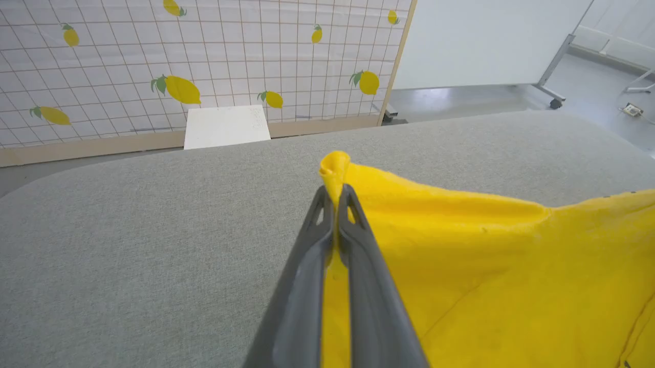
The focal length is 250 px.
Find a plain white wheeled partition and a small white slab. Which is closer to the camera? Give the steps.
Plain white wheeled partition: at (485, 41), depth ≈ 112.9 cm
Small white slab: at (226, 126), depth ≈ 71.0 cm
Compare the depths: 71.0 < 112.9
Answer: small white slab
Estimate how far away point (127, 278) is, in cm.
19.5
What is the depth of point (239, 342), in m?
0.172
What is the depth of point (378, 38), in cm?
77.4
